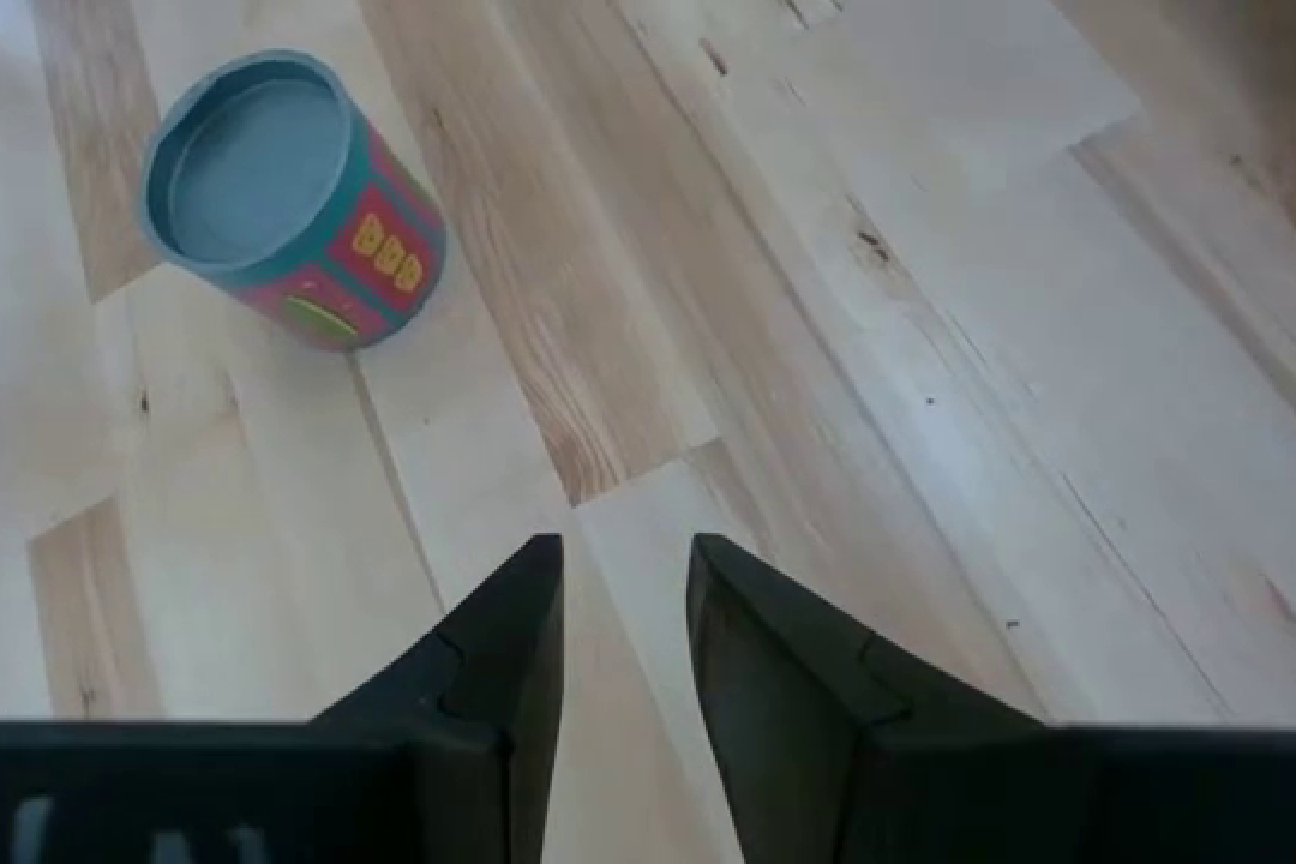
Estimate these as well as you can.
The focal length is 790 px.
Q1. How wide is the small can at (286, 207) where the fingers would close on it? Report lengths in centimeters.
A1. around 5.7 cm

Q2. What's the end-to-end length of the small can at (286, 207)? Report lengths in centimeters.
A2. around 8.3 cm

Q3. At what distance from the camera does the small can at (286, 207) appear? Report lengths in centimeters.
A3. around 20.2 cm

